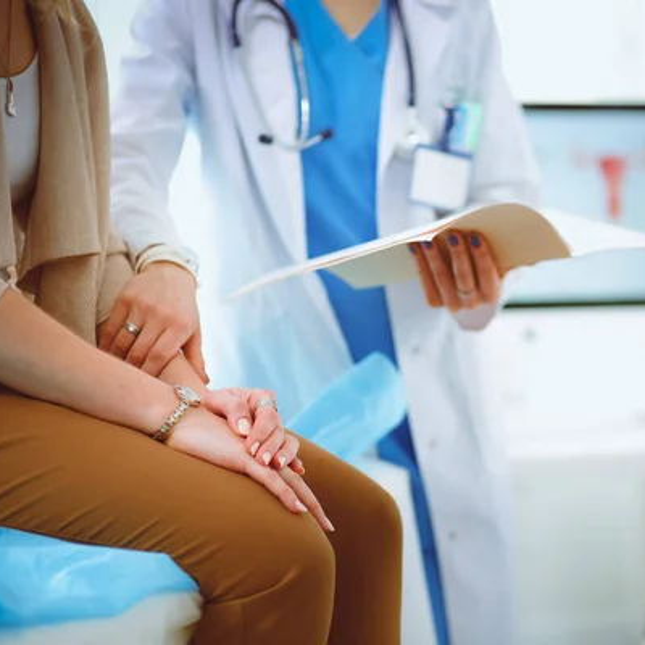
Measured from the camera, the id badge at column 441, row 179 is 5.5 ft away.
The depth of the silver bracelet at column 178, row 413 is 4.1 ft.
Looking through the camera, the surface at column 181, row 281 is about 4.4 ft away.
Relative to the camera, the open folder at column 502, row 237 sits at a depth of 5.0 ft.
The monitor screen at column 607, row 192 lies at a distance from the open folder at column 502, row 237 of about 3.4 ft.
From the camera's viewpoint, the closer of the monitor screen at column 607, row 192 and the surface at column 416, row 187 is the surface at column 416, row 187.
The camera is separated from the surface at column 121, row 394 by 4.1 ft.
